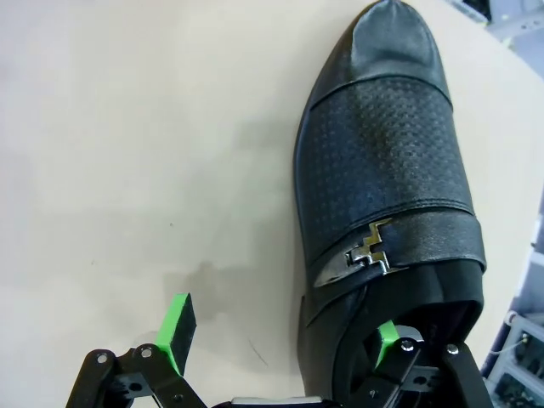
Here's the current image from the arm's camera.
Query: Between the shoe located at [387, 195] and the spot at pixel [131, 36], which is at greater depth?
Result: spot at pixel [131, 36]
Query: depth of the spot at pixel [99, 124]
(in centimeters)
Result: 16.3
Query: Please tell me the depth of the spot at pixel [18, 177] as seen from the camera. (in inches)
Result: 6.2
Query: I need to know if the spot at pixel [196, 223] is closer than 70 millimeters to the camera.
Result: No.
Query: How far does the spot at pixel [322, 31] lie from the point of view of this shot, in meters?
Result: 0.174
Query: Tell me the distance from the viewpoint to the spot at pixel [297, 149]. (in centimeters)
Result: 17.7
